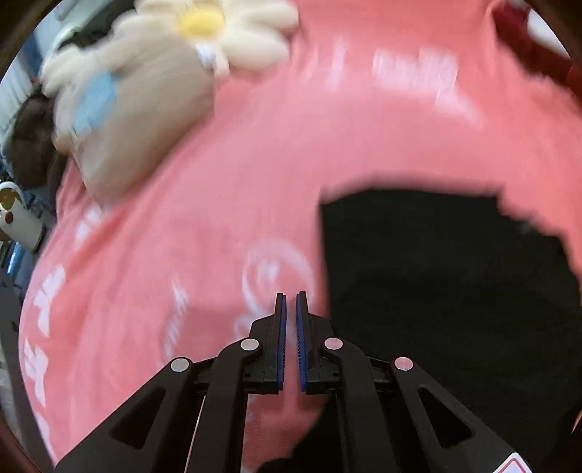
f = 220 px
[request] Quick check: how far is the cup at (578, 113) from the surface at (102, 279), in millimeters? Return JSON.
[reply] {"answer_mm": null}
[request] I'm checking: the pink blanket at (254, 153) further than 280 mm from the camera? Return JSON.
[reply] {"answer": false}
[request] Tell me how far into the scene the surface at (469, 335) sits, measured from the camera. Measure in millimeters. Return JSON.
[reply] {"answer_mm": 96}
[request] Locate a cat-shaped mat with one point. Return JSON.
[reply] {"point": null}
